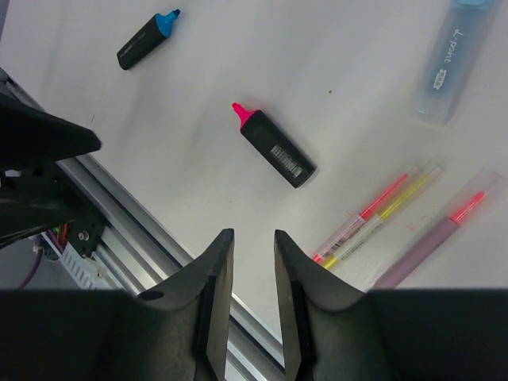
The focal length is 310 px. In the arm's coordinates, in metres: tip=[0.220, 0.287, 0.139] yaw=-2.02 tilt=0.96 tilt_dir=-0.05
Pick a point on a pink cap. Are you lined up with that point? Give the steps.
Pink cap: pixel (244, 114)
Where the gripper would land if lowered straight down: (330, 214)
Gap right in the picture ≈ -0.073 m
Gap up in the picture ≈ 0.089 m
Picture right, in the arm's axes = (cos(yaw), sin(yaw)) = (cos(-2.02), sin(-2.02)) = (-0.434, -0.901)
Picture up, in the arm's axes = (-sin(yaw), cos(yaw)) = (0.901, -0.434)
Move = gap right × picture right + gap up × picture up = -0.073 × (-0.434, -0.901) + 0.089 × (0.901, -0.434) = (0.112, 0.027) m
New position = tip + move = (0.220, 0.287) + (0.112, 0.027) = (0.332, 0.314) m
Length of the move = √(0.112² + 0.027²) = 0.115 m
Lined up (within 0.02 m)? 0.115 ≥ 0.02, so no
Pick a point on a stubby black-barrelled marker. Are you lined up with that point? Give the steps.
Stubby black-barrelled marker: pixel (155, 31)
Where the gripper would land if lowered straight down: (330, 214)
Gap right in the picture ≈ -0.176 m
Gap up in the picture ≈ 0.188 m
Picture right, in the arm's axes = (cos(yaw), sin(yaw)) = (cos(-2.02), sin(-2.02)) = (-0.434, -0.901)
Picture up, in the arm's axes = (-sin(yaw), cos(yaw)) = (0.901, -0.434)
Move = gap right × picture right + gap up × picture up = -0.176 × (-0.434, -0.901) + 0.188 × (0.901, -0.434) = (0.246, 0.077) m
New position = tip + move = (0.220, 0.287) + (0.246, 0.077) = (0.466, 0.364) m
Length of the move = √(0.246² + 0.077²) = 0.258 m
Lined up (within 0.02 m)? 0.258 ≥ 0.02, so no
